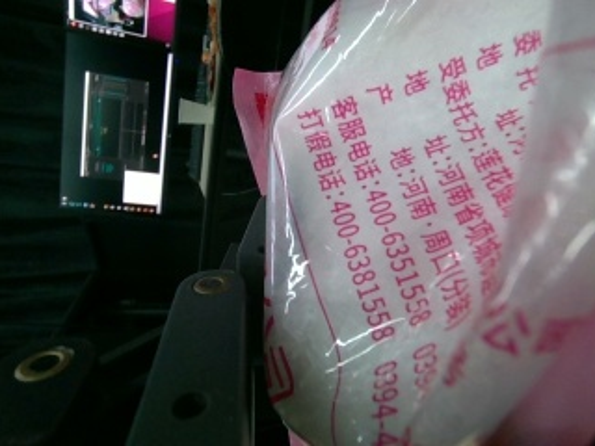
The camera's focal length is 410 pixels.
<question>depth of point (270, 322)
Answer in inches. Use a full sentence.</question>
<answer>The range from the camera to point (270, 322) is 3.2 inches.</answer>
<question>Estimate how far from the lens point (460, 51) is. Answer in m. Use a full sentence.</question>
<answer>From the lens, point (460, 51) is about 0.081 metres away.</answer>
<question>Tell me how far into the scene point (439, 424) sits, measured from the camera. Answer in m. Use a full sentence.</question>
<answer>Relative to the camera, point (439, 424) sits at a depth of 0.065 metres.</answer>
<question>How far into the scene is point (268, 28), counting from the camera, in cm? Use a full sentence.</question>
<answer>The range from the camera to point (268, 28) is 120.9 centimetres.</answer>
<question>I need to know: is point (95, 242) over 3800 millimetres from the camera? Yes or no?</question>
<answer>no</answer>
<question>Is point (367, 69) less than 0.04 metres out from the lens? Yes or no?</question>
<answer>no</answer>
